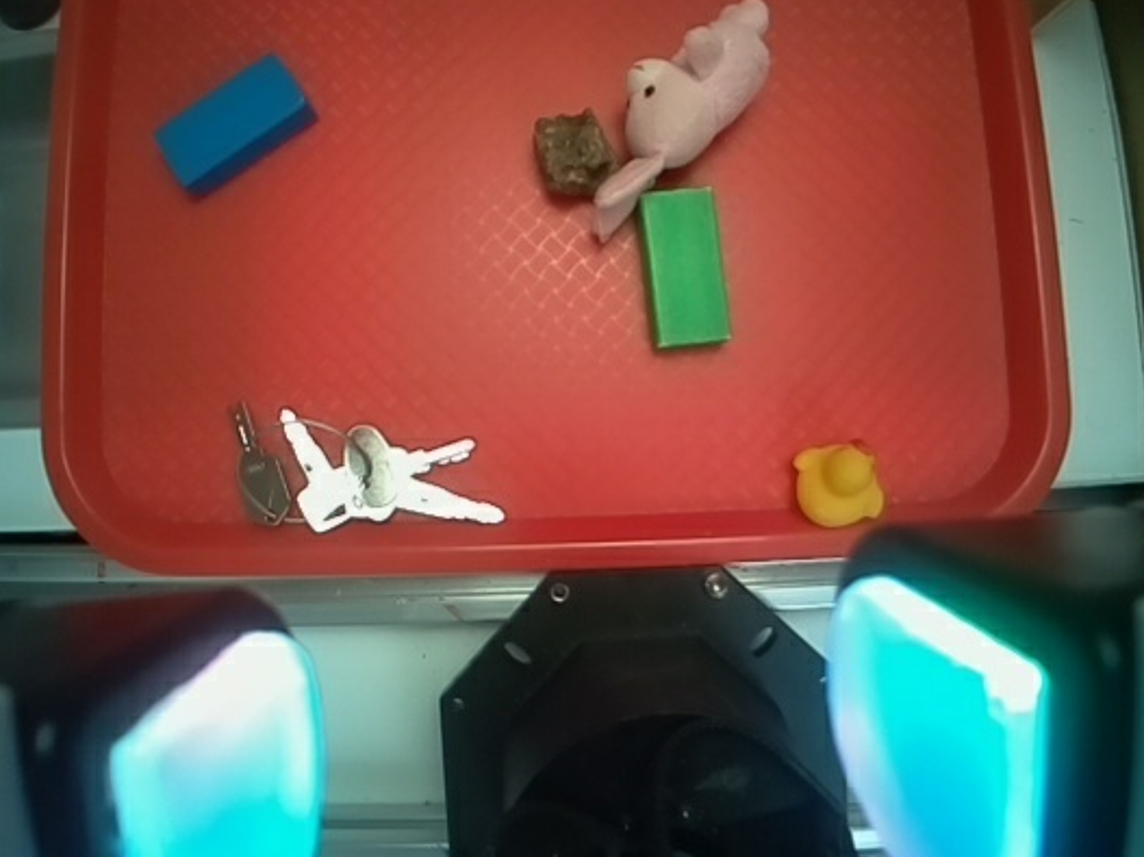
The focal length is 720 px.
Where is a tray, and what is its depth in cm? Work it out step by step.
Position in the image: (422, 326)
Endpoints: (50, 217), (1048, 204)
Span in pixels = √((1048 − 50)² + (217 − 204)²) = 998 px
Real span ≈ 40.7 cm
Depth = focal length × real span ÷ span in pixels = 720 × 40.7 ÷ 998 = 29.4 cm
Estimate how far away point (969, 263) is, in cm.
29.5
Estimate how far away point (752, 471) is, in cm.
28.7
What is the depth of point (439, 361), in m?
0.289
